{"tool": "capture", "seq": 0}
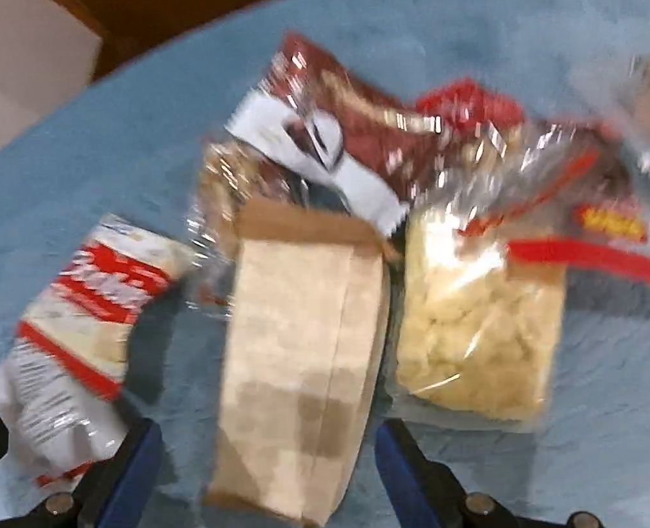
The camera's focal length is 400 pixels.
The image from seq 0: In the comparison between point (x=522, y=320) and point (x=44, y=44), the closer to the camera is point (x=522, y=320).
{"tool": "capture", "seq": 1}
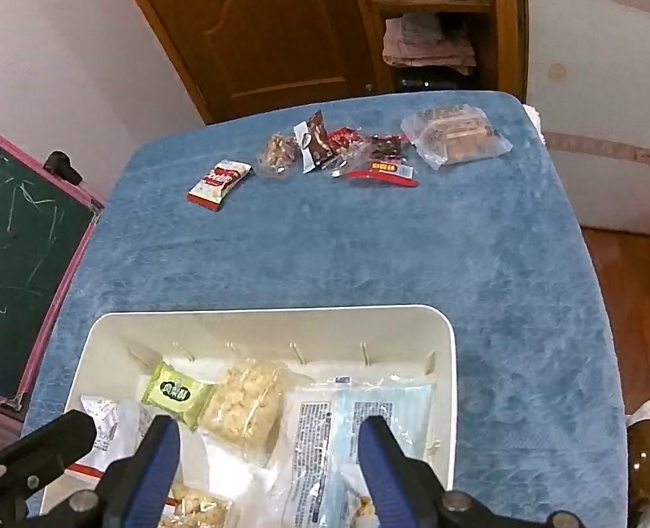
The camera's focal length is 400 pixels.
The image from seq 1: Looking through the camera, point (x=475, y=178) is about 17.2 inches away.
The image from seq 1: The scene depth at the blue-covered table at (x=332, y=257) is 16.2 inches.
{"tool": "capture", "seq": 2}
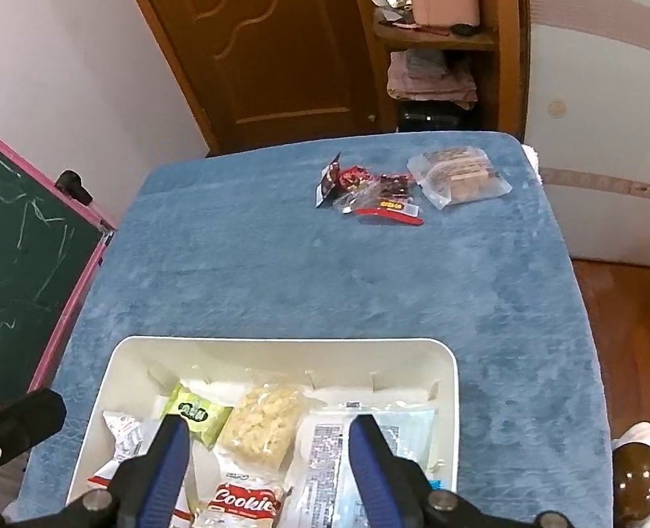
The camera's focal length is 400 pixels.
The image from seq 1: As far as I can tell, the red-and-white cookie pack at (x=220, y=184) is 19.8 inches from the camera.
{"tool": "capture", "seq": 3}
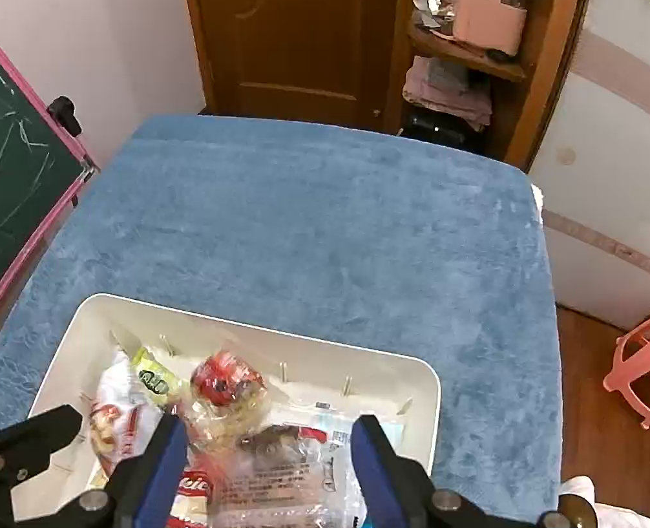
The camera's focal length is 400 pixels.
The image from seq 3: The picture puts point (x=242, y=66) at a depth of 62.3 inches.
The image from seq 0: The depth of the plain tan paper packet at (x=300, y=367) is 5.3 inches.
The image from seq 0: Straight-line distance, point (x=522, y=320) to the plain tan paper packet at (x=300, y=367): 3.1 inches.
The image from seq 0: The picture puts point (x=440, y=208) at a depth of 5.0 inches.
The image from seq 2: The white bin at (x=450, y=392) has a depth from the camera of 10.8 inches.
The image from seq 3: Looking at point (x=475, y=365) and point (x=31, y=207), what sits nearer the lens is point (x=475, y=365).
